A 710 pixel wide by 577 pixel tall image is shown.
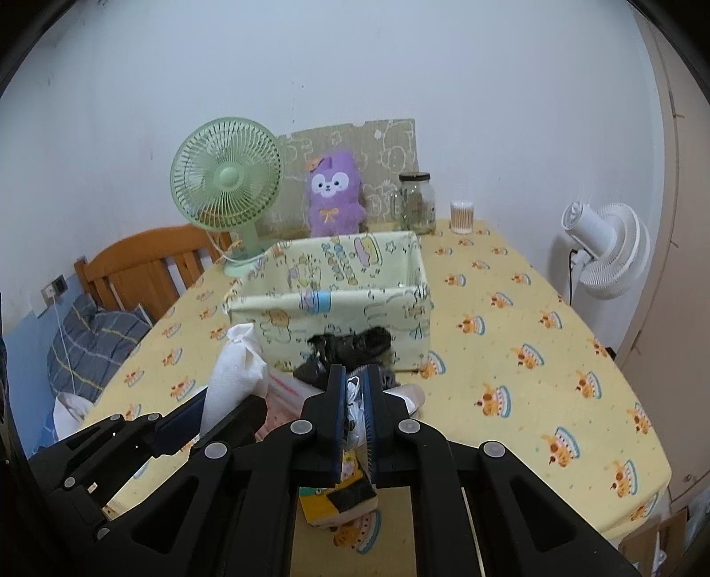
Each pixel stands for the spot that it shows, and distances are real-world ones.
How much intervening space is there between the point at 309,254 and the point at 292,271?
1.52 inches

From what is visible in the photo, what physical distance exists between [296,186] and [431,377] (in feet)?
1.98

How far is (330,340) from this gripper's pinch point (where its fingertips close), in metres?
0.11

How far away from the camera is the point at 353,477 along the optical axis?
160 millimetres

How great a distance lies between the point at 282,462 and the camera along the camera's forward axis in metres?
0.06

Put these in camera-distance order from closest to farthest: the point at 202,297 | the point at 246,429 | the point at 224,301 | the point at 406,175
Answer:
1. the point at 246,429
2. the point at 224,301
3. the point at 202,297
4. the point at 406,175

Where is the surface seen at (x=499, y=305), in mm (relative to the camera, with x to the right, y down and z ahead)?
(201, 2, 337)

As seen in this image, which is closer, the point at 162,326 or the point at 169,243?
the point at 162,326

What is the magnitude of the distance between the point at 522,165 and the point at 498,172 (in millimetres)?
82

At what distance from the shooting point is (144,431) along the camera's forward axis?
9.0 centimetres

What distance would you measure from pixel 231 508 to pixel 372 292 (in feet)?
0.60

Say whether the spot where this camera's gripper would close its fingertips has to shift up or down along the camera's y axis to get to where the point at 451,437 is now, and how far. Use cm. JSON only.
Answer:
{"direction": "down", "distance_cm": 7.5}

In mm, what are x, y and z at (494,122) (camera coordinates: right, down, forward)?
(367, -473, 525)

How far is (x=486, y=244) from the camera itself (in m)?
0.52

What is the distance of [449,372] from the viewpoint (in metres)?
0.26

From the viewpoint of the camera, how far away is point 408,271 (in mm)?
341

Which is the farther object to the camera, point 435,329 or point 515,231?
point 515,231

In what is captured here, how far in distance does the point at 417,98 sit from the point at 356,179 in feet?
0.89

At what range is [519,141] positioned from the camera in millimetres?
539

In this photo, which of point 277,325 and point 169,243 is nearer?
point 277,325

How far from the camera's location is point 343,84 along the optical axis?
1.681 ft

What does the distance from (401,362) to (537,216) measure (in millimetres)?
706

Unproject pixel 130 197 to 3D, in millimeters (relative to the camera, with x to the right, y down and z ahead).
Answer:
(-783, -374, 667)

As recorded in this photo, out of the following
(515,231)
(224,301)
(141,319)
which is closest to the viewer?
(224,301)

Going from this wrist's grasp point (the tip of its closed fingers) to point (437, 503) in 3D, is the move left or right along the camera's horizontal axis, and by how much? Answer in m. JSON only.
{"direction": "right", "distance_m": 0.017}

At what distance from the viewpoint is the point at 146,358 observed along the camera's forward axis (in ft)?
1.10

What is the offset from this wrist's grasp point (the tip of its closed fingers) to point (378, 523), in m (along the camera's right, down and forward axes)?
(0.017, 0.118, 0.017)
